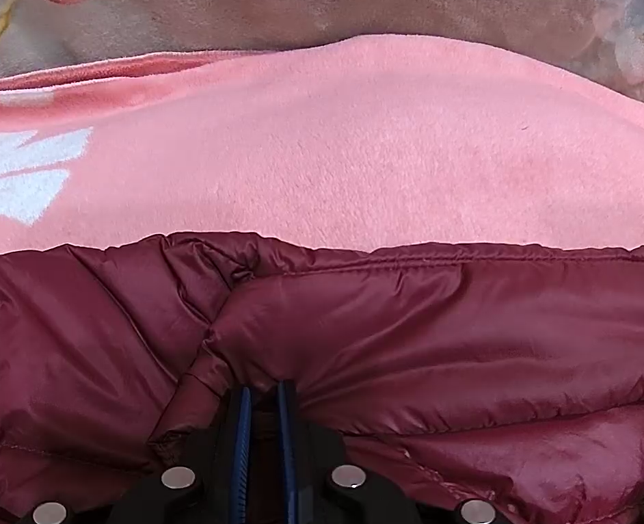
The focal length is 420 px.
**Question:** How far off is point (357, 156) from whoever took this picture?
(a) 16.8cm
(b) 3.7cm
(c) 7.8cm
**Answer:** (a)

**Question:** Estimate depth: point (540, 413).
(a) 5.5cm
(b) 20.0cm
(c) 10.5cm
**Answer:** (c)

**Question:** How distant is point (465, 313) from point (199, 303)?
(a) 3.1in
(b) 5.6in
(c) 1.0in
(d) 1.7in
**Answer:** (a)

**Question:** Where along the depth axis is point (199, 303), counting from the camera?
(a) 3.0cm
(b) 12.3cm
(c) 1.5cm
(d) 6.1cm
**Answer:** (b)

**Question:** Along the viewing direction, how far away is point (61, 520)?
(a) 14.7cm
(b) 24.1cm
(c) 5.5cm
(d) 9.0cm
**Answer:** (c)

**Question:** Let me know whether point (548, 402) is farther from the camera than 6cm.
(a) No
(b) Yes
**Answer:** (b)

